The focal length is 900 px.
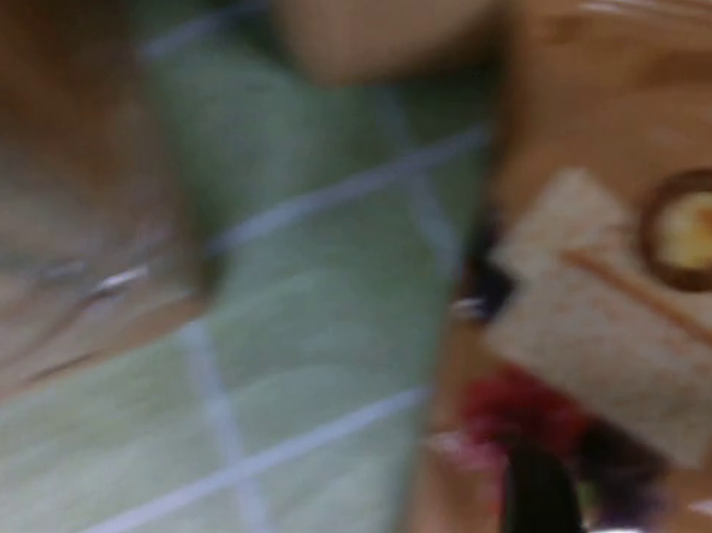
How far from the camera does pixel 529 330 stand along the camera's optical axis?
0.161 m

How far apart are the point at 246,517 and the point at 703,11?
125 mm

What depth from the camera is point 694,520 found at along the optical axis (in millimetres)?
151

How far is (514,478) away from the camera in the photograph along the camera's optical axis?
10.5 cm

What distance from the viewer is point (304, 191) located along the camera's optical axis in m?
0.181

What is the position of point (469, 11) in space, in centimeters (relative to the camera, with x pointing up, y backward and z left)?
(4.3, -15.3, -1.9)

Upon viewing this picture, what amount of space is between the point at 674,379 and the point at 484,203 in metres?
0.046

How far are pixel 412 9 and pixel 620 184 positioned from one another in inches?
1.99

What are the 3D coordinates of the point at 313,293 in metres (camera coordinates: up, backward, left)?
(-0.005, -0.177, 0.009)

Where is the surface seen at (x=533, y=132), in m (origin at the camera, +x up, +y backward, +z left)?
(0.025, -0.166, -0.033)

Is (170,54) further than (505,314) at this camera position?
Yes

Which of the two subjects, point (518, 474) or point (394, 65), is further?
point (394, 65)

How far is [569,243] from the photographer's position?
0.162 metres

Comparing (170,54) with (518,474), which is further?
(170,54)

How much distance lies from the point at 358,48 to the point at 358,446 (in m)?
0.074

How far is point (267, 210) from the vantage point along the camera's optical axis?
0.181 m

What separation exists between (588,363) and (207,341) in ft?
0.238

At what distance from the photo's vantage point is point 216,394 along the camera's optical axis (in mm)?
175

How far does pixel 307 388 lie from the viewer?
174 mm

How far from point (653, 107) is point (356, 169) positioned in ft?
0.189

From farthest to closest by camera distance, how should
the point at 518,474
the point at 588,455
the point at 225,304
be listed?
the point at 225,304 > the point at 588,455 > the point at 518,474

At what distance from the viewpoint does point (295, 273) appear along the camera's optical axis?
0.178 metres

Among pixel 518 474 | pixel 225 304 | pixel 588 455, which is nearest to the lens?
pixel 518 474
